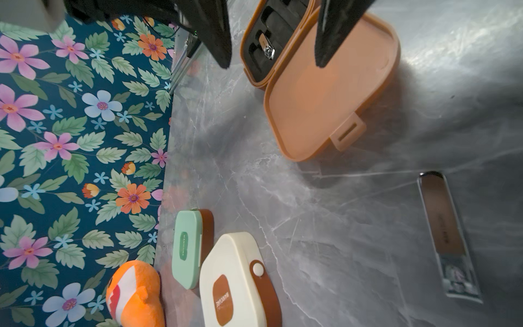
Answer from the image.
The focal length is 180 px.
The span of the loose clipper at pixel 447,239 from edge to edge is 0.6 inches.
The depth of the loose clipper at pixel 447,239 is 3.6 inches.
